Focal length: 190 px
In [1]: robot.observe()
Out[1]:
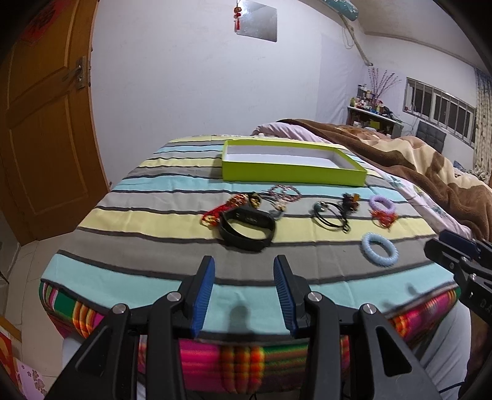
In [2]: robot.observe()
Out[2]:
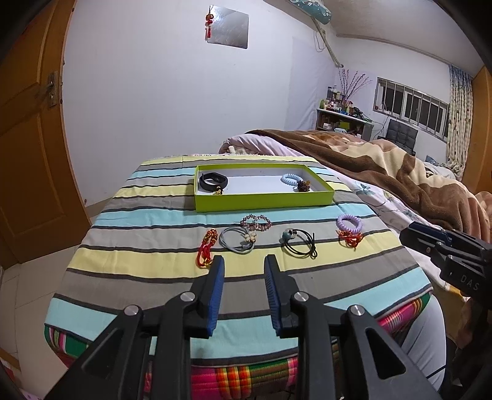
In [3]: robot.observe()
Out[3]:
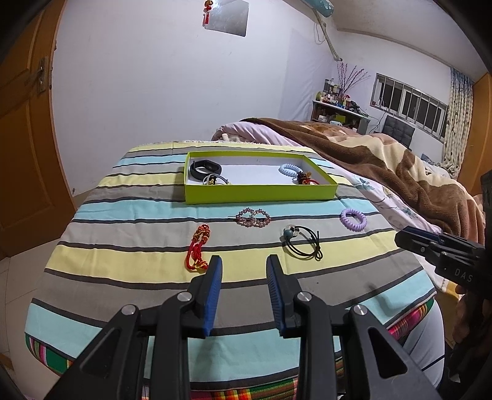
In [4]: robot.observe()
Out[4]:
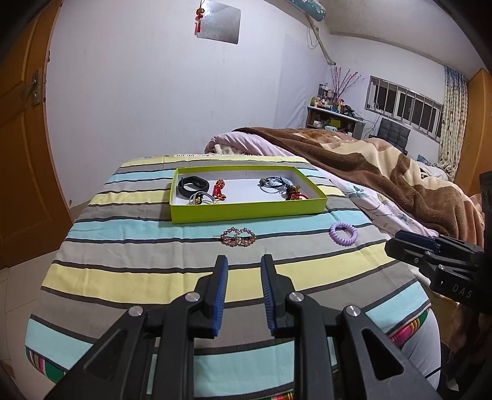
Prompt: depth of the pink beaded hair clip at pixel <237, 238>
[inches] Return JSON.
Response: {"estimate_in": 10.4}

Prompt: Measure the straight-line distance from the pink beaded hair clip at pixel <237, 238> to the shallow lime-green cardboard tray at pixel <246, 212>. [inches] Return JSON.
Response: {"estimate_in": 2.0}

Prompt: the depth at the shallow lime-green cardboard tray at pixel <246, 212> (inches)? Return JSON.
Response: {"estimate_in": 11.8}

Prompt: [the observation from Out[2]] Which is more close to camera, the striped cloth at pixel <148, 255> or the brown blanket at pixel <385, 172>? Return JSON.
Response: {"estimate": "striped cloth"}

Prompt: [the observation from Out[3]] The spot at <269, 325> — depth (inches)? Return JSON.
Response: {"estimate_in": 5.9}

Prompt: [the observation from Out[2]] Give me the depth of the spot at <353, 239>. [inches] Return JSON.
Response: {"estimate_in": 10.9}

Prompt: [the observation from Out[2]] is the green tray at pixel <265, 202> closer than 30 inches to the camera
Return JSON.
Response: {"estimate": true}

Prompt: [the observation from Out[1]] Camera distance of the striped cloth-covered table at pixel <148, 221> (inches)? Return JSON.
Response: {"estimate_in": 8.5}

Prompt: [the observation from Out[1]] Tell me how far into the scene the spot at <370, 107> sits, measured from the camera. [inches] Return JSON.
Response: {"estimate_in": 73.0}

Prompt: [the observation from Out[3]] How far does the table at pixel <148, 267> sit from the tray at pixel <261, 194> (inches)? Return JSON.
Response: {"estimate_in": 7.8}

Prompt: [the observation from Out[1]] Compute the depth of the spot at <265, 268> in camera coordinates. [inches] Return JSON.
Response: {"estimate_in": 6.6}

